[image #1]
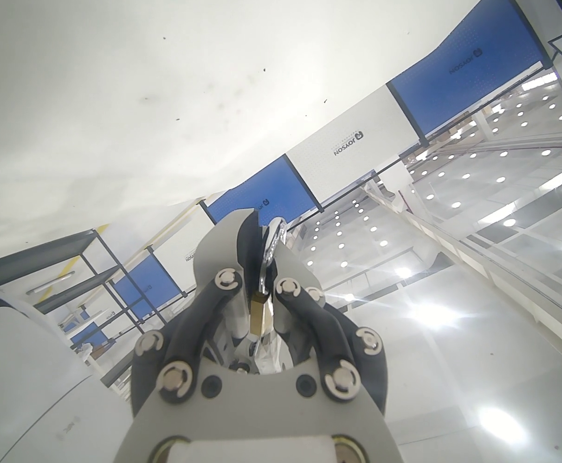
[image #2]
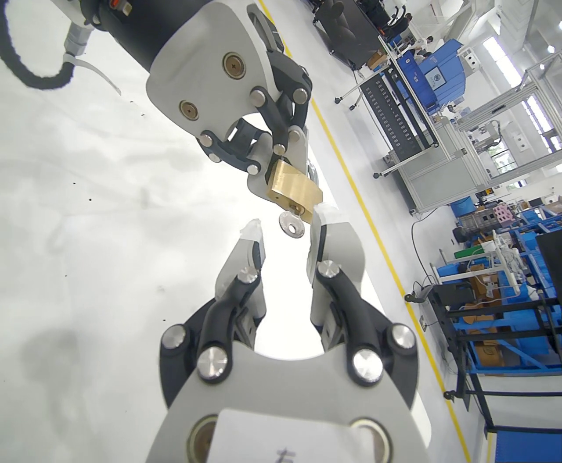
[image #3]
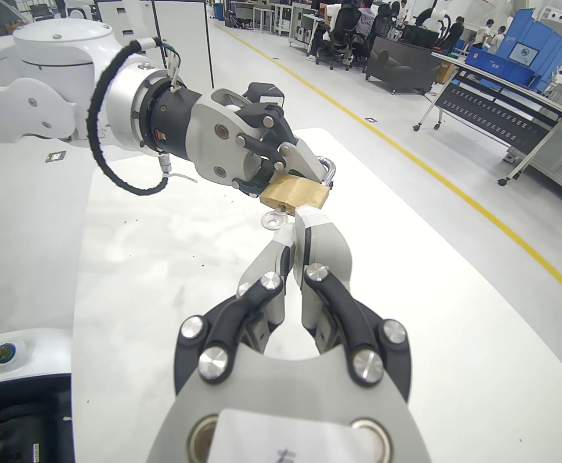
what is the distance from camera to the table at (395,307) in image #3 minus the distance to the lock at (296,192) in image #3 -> About 13.6 cm further away.
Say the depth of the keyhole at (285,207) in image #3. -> Around 16.3 cm.
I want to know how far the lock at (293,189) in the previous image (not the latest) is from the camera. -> It's 14.4 cm away.
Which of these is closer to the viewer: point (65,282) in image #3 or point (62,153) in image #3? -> Point (65,282) in image #3, I think.
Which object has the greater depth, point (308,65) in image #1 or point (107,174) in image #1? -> Farther: point (308,65) in image #1
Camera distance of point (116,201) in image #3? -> It's 38.3 cm away.
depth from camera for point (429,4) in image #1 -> Depth: 23.5 cm.
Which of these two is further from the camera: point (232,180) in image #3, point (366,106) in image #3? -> Looks like point (366,106) in image #3.
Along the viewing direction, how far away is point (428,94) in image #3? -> 393.9 cm, roughly.
